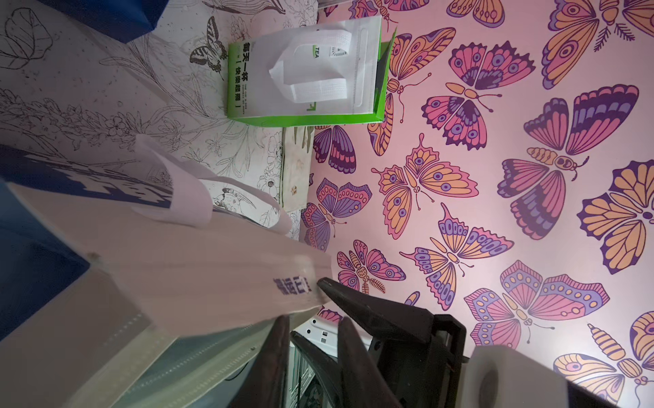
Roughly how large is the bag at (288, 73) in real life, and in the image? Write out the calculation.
Actual size ≈ 27.3 cm
Opposite edges: (228, 77), (388, 68)
Apparent size = √((388 - 228)² + (77 - 68)²) = 160 px
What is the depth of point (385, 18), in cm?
62.2
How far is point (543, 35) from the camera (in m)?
0.478
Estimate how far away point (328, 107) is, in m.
0.339
